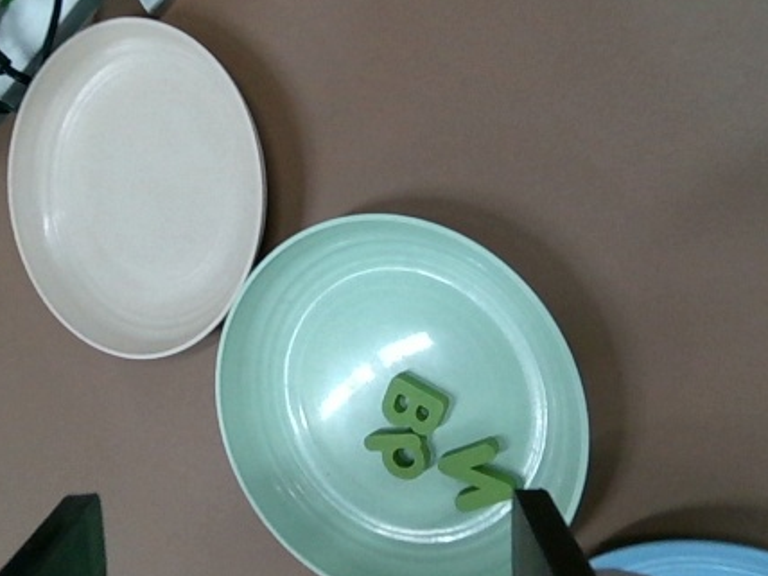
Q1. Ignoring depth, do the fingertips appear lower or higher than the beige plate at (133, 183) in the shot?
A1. lower

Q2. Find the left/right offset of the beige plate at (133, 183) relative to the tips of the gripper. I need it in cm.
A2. left by 12.4 cm

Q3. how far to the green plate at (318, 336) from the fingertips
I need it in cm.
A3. about 21.4 cm

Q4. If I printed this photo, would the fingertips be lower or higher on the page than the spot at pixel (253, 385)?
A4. lower

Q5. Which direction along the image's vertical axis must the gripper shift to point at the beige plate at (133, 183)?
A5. up

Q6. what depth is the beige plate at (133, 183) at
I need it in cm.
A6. about 42.9 cm

